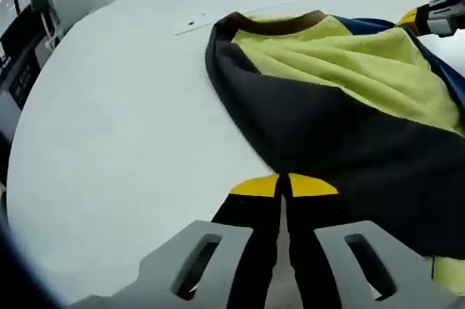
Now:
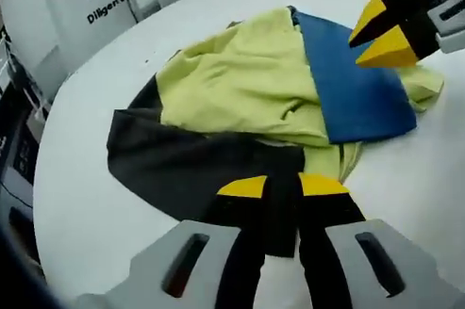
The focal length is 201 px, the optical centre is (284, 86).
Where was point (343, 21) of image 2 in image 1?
[445, 58]
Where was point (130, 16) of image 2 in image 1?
out of view
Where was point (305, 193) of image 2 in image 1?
on the gripper
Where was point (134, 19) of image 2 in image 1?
out of view
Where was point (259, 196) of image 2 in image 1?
on the gripper
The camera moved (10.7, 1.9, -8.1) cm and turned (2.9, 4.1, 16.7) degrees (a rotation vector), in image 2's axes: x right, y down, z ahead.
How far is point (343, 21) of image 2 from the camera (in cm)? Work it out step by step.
Same point in image 1: (445, 58)
Lens distortion: too large to triangulate
Depth ≈ 34.0 cm
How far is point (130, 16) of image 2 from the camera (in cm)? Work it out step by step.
Same point in image 1: out of view, so can't triangulate
Depth ≈ 176.1 cm
